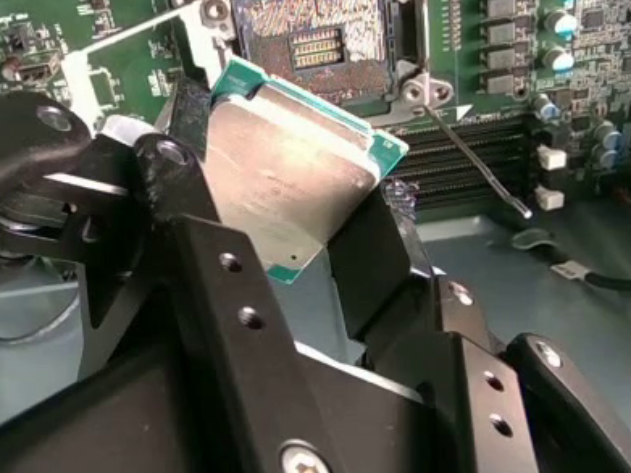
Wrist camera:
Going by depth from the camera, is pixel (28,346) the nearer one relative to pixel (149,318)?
no

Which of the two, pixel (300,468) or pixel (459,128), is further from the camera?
pixel (459,128)

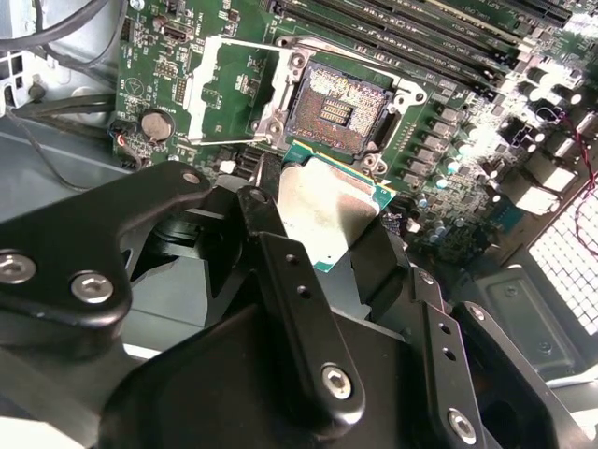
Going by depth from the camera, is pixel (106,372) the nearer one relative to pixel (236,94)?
yes

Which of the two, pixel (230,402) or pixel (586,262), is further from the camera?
pixel (586,262)

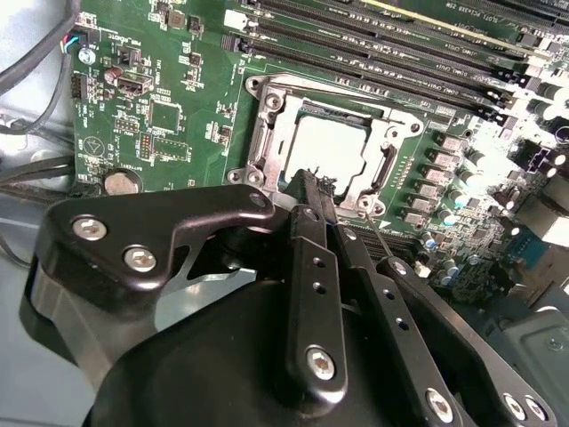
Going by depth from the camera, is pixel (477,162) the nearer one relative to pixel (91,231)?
no

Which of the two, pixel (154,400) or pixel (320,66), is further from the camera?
pixel (320,66)

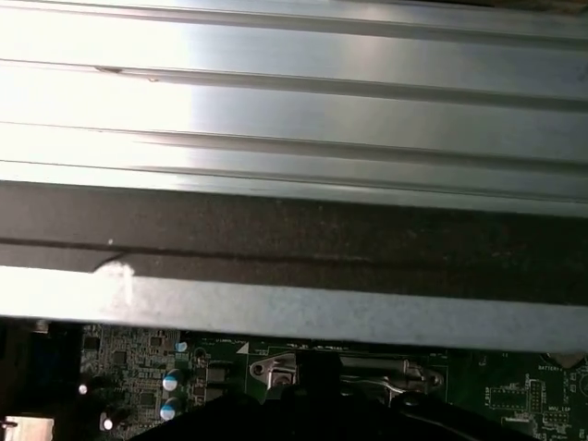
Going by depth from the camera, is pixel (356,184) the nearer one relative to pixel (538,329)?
no

